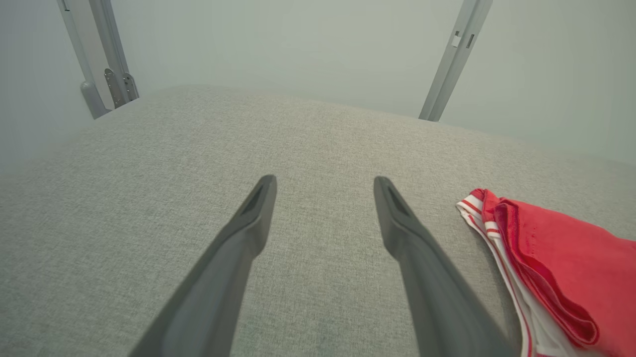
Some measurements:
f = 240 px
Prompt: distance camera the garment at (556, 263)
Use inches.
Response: Approx. 6.9 inches.

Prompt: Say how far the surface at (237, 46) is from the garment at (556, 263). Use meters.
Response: Approx. 0.798 meters.

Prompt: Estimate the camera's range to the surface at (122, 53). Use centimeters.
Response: Approx. 74.9 centimeters.

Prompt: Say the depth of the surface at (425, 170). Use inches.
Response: Approx. 11.7 inches.

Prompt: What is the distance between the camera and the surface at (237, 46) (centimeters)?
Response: Approx. 70.1 centimeters.

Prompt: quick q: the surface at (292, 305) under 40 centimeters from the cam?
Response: Yes.

